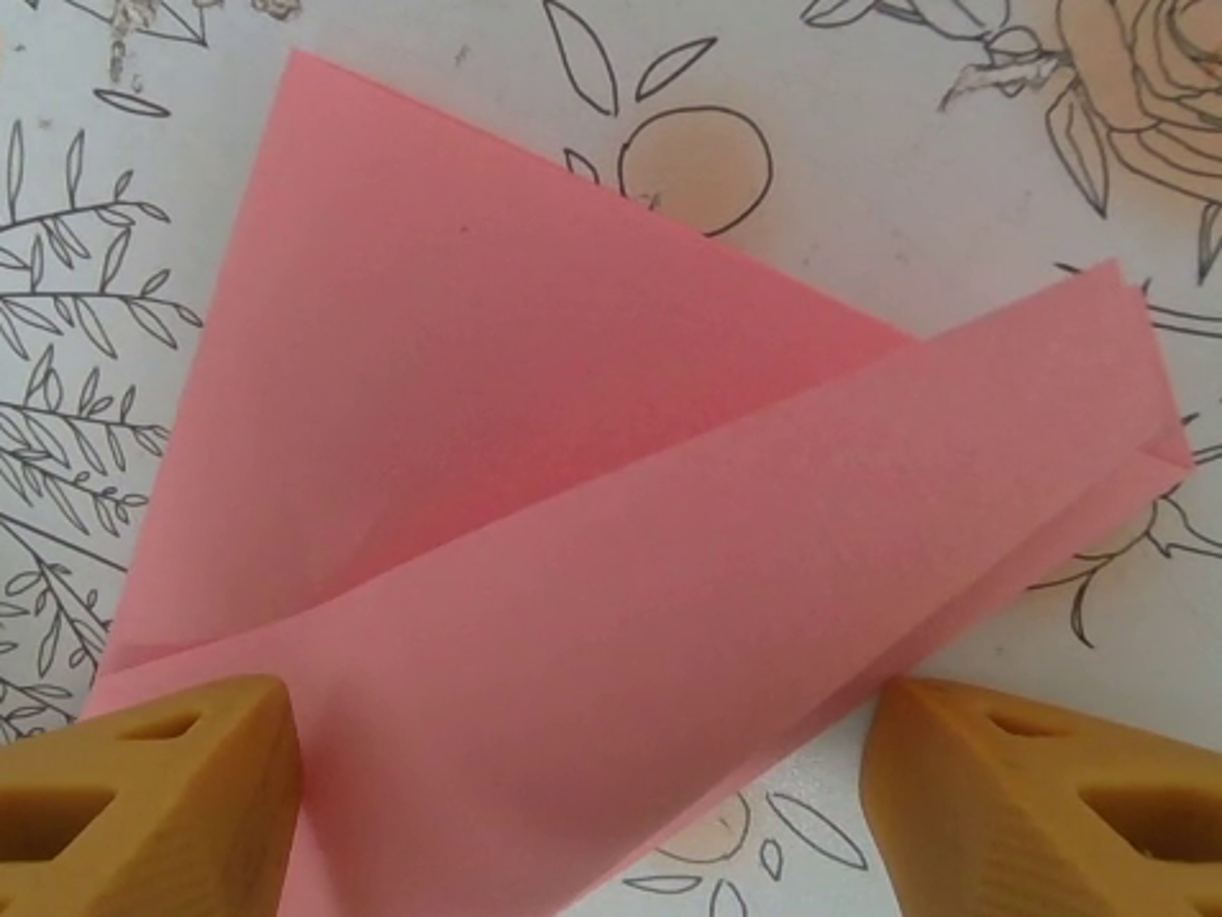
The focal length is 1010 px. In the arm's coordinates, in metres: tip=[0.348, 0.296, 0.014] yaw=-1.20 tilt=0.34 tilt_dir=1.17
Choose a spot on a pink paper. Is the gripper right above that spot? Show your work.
Pink paper: at (572, 505)
Going straight down, the gripper lands at: (595, 724)
Gap right in the picture ≈ -0.002 m
Gap up in the picture ≈ 0.021 m
Picture right, in the arm's axes = (cos(yaw), sin(yaw)) = (cos(-1.20), sin(-1.20)) = (0.362, -0.932)
Picture up, in the arm's axes = (-sin(yaw), cos(yaw)) = (0.932, 0.362)
Move = gap right × picture right + gap up × picture up = -0.002 × (0.362, -0.932) + 0.021 × (0.932, 0.362) = (0.019, 0.009) m
New position = tip + move = (0.348, 0.296) + (0.019, 0.009) = (0.367, 0.305) m
Distance to move = √(0.019² + 0.009²) = 0.021 m
Lined up (within 0.02 m)? 0.021 ≥ 0.02, so no
